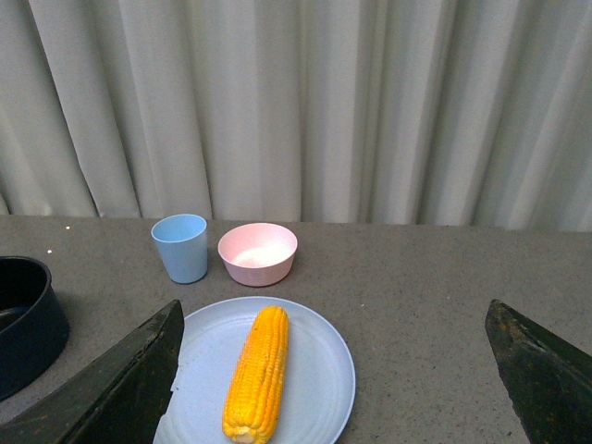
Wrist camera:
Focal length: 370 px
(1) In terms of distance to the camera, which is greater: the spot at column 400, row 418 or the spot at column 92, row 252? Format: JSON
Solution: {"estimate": "spot at column 92, row 252"}
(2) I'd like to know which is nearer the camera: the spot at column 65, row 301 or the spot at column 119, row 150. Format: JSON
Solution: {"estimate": "spot at column 65, row 301"}
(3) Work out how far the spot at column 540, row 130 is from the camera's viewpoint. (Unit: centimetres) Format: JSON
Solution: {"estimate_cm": 59.3}
